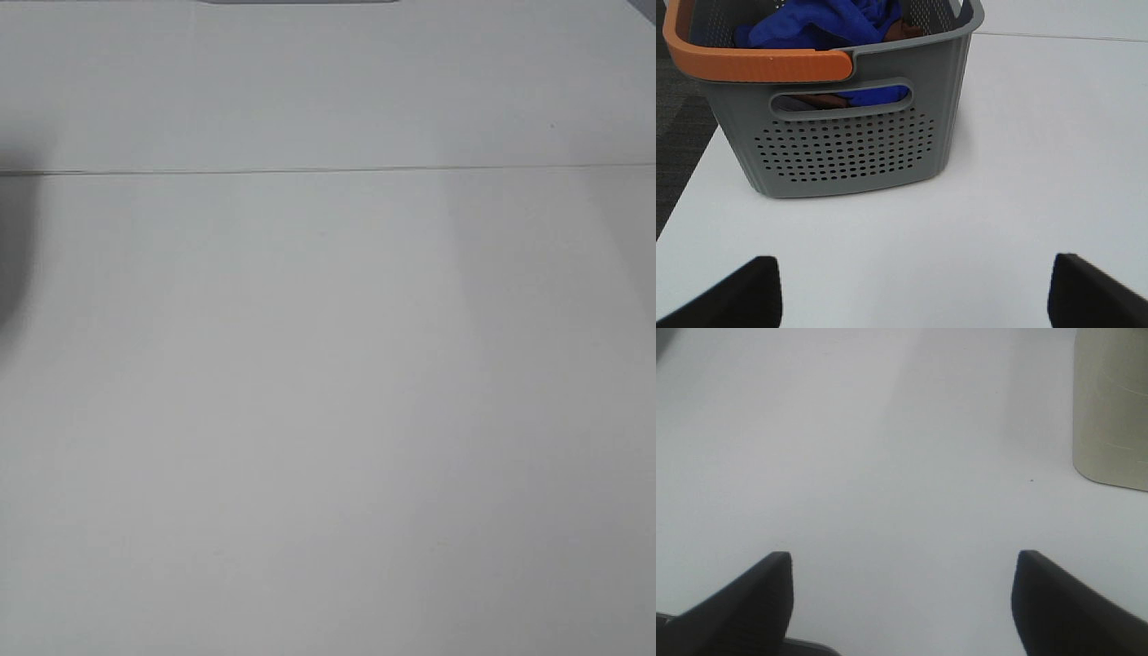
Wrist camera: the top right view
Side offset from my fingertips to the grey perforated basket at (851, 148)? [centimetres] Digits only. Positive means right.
-5.8
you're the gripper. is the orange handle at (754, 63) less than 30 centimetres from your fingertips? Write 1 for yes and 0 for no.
1
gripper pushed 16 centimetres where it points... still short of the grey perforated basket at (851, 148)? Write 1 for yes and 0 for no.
1
